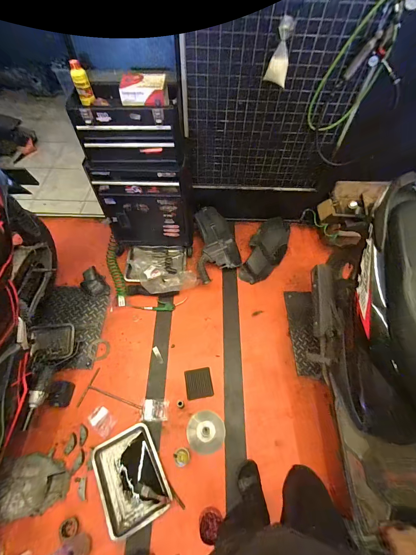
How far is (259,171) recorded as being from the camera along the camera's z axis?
1648 millimetres

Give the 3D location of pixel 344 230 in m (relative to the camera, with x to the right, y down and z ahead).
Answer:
(0.810, -0.280, 1.539)

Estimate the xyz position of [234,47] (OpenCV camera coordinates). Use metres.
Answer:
(0.119, -1.049, 1.180)

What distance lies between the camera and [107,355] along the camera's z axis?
56.43 inches

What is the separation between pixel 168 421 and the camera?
126.7cm

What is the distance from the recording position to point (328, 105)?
52.78 inches

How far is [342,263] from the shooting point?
138.9 centimetres

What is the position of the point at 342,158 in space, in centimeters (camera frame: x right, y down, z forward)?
(81.8, -72.4, 157.8)

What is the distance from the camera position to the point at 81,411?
1.281 m

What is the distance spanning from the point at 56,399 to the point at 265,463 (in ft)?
3.460

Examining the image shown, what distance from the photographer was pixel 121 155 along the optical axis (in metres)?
1.279

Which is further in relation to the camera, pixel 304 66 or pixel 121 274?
pixel 121 274

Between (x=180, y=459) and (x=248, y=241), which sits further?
(x=248, y=241)

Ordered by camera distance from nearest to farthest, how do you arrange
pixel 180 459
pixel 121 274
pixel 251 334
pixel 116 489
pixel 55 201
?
pixel 180 459
pixel 116 489
pixel 251 334
pixel 121 274
pixel 55 201

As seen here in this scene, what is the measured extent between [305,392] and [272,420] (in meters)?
0.225

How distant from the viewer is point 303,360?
1.387 m

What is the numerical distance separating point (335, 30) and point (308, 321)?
137.9 cm

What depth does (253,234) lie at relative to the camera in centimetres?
182.0

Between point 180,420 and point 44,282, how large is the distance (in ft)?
3.351

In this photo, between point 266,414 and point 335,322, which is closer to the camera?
point 335,322

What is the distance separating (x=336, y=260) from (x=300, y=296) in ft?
0.995

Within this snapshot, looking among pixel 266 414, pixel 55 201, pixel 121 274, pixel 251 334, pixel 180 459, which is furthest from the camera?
pixel 55 201

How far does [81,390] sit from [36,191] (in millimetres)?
1674
